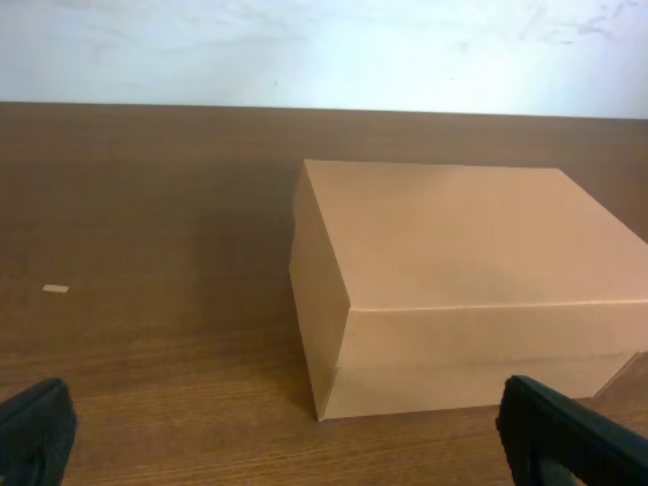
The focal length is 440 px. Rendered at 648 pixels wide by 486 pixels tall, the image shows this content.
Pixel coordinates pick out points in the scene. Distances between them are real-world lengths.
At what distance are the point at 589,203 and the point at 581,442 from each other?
0.894 feet

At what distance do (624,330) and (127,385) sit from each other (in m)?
0.280

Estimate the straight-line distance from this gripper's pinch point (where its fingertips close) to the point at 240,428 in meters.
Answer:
0.173

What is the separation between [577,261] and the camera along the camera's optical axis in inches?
9.72

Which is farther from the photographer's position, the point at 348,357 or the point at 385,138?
the point at 385,138

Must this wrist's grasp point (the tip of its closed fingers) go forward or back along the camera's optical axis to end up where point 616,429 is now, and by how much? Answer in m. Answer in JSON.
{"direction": "back", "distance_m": 0.023}

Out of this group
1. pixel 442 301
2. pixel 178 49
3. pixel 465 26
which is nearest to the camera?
pixel 442 301

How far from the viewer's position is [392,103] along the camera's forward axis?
65.8cm

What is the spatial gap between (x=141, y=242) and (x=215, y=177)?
12.1cm

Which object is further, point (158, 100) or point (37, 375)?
point (158, 100)

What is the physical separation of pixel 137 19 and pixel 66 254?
323mm

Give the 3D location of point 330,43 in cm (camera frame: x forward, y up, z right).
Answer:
(58.1, 26.4, 0.7)

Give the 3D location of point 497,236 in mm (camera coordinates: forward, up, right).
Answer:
(253, 3, 97)

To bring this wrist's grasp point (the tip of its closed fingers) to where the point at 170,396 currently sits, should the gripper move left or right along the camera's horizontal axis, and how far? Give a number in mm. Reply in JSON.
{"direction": "left", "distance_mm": 84}

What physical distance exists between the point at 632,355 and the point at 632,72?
658 mm

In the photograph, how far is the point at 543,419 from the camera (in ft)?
0.273

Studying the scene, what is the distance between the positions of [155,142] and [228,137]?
0.085m

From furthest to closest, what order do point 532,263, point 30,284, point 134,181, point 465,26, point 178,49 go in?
1. point 465,26
2. point 178,49
3. point 134,181
4. point 30,284
5. point 532,263

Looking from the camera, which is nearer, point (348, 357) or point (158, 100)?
point (348, 357)

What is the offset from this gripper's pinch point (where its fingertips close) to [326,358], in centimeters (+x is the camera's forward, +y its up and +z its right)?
(14.2, -2.8, 0.9)

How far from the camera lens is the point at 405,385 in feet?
0.815

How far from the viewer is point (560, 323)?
228 mm

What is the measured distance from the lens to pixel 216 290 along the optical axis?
12.86 inches

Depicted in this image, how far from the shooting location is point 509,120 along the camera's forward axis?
0.700 m

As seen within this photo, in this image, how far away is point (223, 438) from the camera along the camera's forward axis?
0.241m

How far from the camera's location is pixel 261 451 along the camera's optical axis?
0.785 ft

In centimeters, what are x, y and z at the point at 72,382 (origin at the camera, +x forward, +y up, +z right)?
(24.9, -8.3, -15.0)
